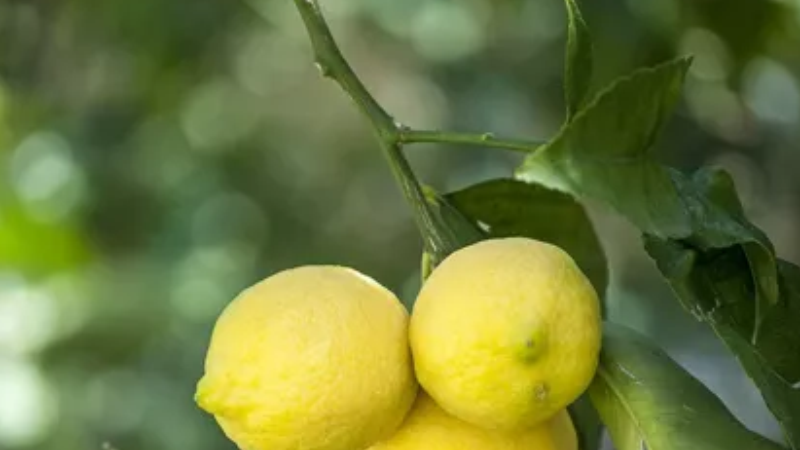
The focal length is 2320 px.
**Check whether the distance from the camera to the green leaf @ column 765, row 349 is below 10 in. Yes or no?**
No

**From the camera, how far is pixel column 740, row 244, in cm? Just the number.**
66.5

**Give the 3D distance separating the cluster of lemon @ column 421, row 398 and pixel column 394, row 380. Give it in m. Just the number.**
0.031

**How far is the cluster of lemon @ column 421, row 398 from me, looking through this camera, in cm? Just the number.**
70.5

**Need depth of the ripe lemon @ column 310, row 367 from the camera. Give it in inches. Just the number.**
26.3

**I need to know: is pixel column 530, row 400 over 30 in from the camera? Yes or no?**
No

